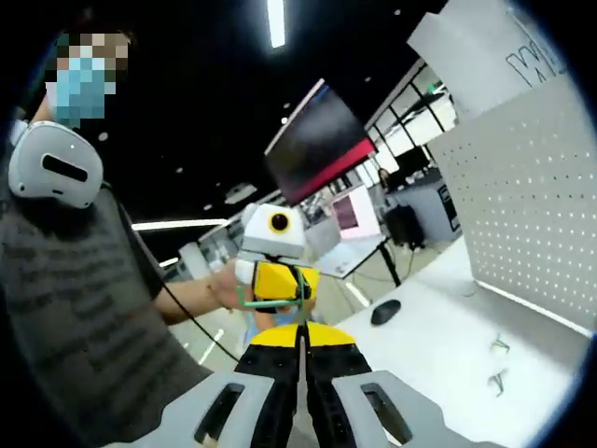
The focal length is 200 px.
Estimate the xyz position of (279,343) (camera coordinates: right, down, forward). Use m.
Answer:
(-0.010, 0.051, 0.080)

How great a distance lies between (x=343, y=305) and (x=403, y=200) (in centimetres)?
163.0

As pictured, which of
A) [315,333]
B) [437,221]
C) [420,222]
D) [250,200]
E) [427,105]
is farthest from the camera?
[250,200]

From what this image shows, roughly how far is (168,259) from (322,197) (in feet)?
15.286

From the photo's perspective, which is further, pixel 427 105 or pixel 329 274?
pixel 427 105

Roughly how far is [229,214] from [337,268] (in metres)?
5.037

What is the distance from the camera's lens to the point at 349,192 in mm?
875

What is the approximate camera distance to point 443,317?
0.340m

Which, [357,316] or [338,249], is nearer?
[357,316]

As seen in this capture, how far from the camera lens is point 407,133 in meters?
3.686

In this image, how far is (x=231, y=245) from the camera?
513.1 centimetres

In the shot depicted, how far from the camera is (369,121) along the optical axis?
4.601 m

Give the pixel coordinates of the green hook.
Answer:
[258, 304]

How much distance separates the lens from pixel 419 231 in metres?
2.389

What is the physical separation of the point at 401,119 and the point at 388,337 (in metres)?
4.724

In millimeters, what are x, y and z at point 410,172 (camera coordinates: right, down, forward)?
(1602, -877, 2512)

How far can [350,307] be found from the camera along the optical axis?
7.083 feet

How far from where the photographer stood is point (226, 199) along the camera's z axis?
4.916 meters
